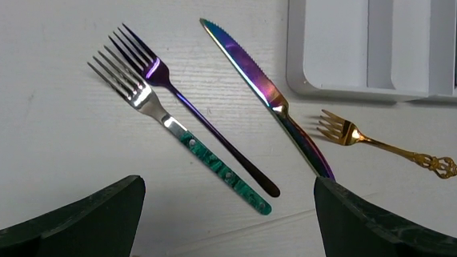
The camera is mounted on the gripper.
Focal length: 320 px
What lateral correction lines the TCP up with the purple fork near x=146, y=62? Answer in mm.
left: 81 millimeters
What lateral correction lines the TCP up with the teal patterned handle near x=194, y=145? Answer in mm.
left: 37 millimeters
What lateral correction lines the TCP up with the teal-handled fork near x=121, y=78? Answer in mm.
left: 102 millimeters
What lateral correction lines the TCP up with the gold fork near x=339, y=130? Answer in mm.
right: 111 millimeters
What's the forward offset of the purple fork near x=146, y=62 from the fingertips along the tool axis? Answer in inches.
6.3 inches
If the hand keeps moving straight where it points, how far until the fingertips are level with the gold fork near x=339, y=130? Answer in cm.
14.5 centimeters
